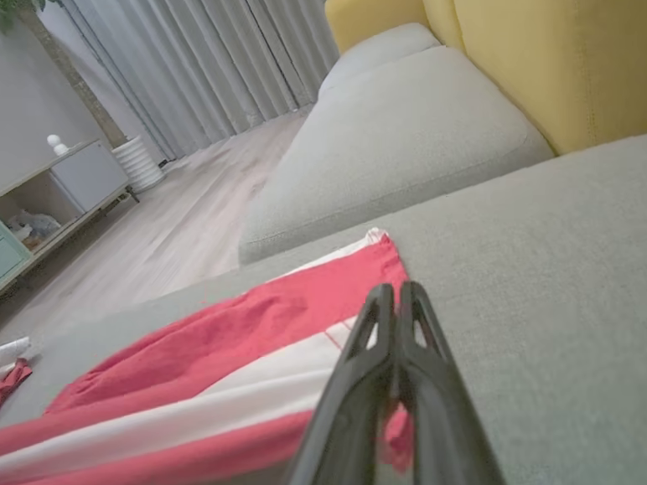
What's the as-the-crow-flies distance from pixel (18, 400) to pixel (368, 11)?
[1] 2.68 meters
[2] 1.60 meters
1

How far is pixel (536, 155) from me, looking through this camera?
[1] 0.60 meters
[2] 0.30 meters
1

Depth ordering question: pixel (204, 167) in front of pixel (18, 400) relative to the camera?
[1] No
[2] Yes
1

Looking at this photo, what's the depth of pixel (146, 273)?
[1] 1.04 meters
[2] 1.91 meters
2

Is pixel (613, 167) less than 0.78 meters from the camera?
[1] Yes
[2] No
1

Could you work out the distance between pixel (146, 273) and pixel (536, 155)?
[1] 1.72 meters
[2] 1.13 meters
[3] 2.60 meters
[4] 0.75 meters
1

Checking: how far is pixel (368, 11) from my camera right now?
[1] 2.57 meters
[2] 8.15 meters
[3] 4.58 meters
1

